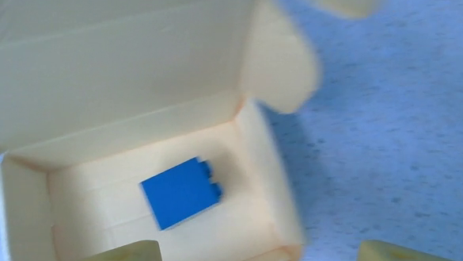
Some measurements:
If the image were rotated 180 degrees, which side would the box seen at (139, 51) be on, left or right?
right
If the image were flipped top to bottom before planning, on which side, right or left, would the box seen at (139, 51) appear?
left
